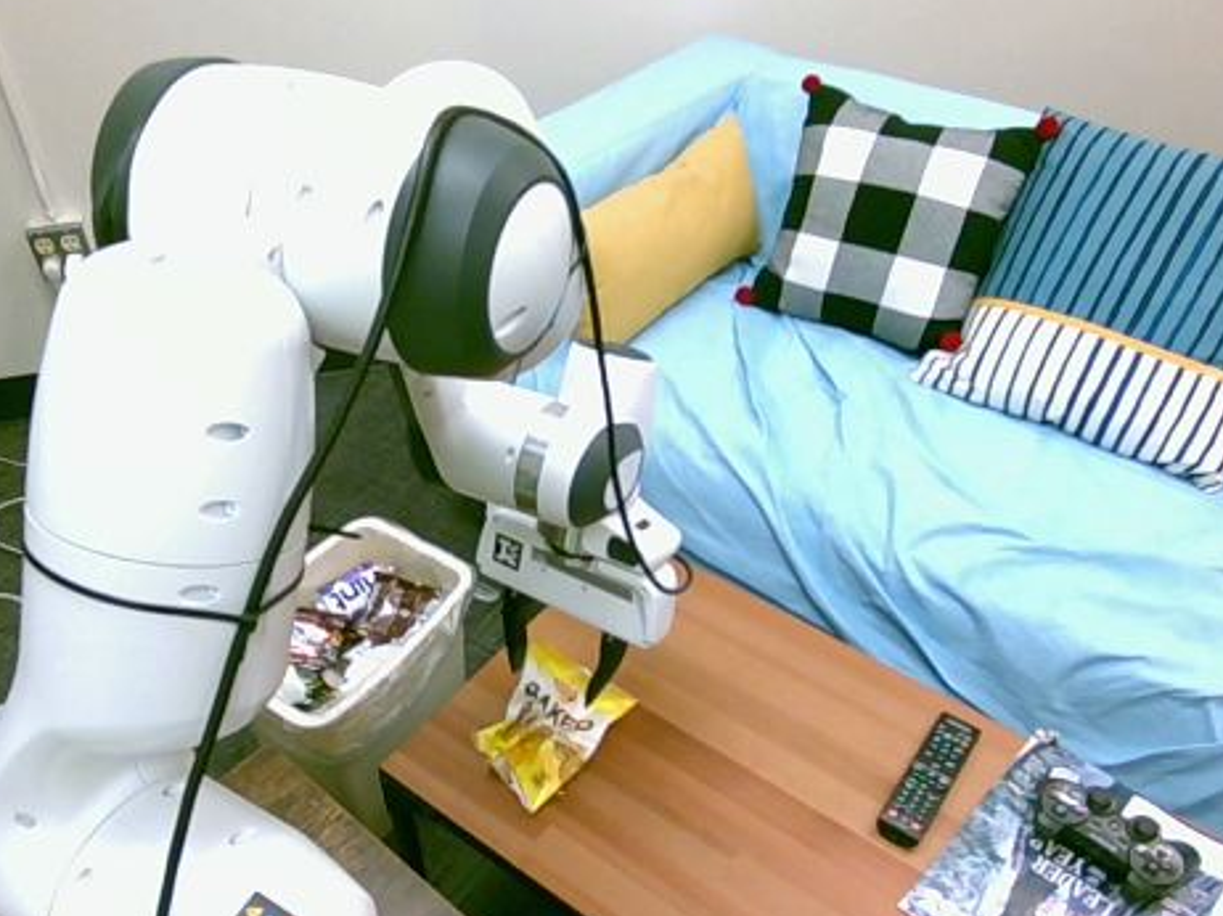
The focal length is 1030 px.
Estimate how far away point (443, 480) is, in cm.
83.9
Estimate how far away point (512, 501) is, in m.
0.820
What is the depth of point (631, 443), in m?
0.807
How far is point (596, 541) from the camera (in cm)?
90.1
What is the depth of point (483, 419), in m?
0.803
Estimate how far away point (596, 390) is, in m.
0.816
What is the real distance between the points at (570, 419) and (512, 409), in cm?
4.8
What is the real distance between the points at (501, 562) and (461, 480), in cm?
18.1
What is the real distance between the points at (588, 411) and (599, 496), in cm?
6.7
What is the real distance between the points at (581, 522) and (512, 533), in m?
0.177
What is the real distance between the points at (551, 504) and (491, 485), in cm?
5.3
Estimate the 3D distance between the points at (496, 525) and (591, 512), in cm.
19.8
